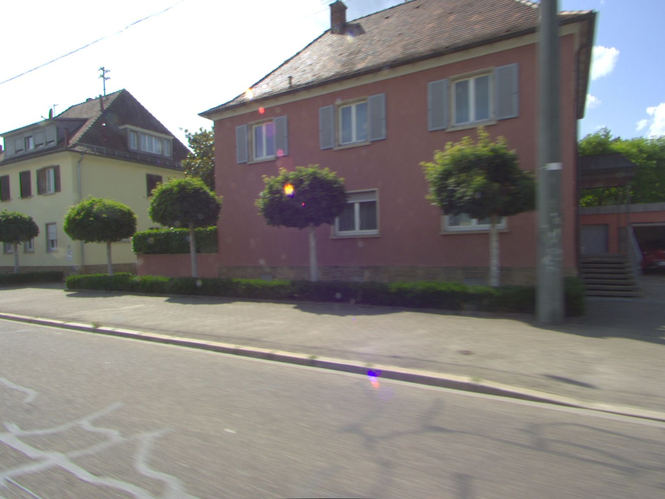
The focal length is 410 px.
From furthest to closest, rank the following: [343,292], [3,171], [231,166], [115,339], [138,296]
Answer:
[3,171], [231,166], [138,296], [343,292], [115,339]

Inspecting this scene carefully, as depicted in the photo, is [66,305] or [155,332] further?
[66,305]

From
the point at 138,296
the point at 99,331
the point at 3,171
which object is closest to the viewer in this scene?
the point at 99,331

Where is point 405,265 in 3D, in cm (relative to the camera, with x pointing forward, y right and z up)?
(1279, 226, -47)

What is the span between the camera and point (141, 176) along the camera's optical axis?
83.4ft

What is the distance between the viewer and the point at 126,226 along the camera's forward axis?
52.4 ft

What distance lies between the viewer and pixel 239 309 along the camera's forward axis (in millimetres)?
9978

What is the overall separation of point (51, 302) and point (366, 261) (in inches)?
380

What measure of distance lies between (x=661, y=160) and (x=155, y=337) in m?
24.4

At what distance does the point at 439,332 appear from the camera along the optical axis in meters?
7.03

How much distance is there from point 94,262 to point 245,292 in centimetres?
1560

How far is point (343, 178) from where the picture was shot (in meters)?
13.8

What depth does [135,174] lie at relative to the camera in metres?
25.0

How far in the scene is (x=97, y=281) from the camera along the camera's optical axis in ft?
49.2

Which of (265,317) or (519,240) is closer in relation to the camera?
(265,317)

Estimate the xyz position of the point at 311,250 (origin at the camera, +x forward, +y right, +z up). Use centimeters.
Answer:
(1176, -62, -4)

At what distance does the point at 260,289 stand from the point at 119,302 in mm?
4153

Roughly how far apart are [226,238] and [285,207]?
21.4 ft

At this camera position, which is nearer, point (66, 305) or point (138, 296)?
point (66, 305)

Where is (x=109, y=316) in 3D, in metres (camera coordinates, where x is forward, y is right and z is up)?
(9.42, -5.22, -1.51)

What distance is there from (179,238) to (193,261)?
3943 millimetres

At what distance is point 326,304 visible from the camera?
33.6ft

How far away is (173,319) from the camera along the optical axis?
8881mm
